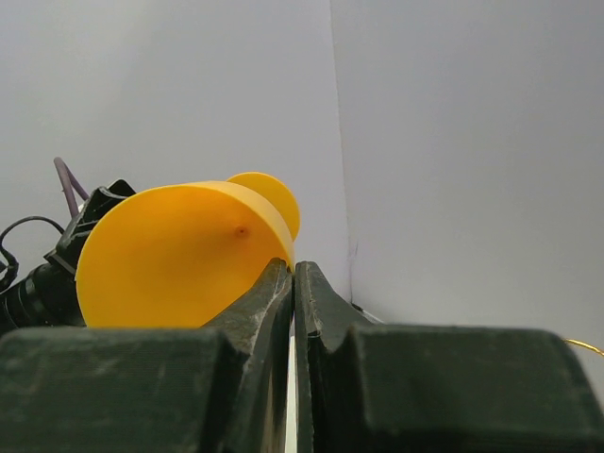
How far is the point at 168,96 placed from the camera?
62.4cm

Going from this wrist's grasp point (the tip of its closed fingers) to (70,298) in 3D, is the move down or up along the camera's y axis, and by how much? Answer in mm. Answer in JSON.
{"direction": "down", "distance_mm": 36}

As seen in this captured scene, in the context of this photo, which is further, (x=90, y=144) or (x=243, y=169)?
(x=243, y=169)

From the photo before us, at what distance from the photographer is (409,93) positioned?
661 millimetres

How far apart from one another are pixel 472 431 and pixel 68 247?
0.251 m

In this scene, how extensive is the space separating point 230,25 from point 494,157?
0.496 m

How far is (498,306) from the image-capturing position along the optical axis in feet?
2.092

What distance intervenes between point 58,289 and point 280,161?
55.9 cm

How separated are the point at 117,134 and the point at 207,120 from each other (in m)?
0.154

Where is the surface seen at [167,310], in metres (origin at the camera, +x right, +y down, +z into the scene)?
(-0.052, 0.034, 0.144)

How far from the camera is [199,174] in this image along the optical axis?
0.689 metres

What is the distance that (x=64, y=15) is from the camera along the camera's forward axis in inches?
20.54

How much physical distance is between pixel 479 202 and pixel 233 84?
1.572ft

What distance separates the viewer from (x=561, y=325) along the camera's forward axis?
55.7 cm

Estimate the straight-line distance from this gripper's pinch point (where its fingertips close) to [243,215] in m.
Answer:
0.032

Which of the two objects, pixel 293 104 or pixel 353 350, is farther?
pixel 293 104

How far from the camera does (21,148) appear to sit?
1.745ft

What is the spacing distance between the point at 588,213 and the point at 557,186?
0.168 feet

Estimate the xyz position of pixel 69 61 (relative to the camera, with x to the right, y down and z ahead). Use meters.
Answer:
(-0.337, -0.237, 0.536)

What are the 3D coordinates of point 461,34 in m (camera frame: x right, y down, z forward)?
(0.244, -0.284, 0.551)

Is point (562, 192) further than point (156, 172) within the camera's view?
No

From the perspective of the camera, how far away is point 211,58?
0.647 meters

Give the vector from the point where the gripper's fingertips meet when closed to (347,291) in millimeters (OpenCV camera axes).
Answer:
(132, 163, 846)

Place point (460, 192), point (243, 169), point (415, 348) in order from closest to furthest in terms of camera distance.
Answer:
point (415, 348), point (460, 192), point (243, 169)

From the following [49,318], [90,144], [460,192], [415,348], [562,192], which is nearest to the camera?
[415,348]

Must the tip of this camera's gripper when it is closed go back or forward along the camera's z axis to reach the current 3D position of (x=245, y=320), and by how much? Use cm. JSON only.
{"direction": "back", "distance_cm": 6.5}

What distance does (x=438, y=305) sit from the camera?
0.755 metres
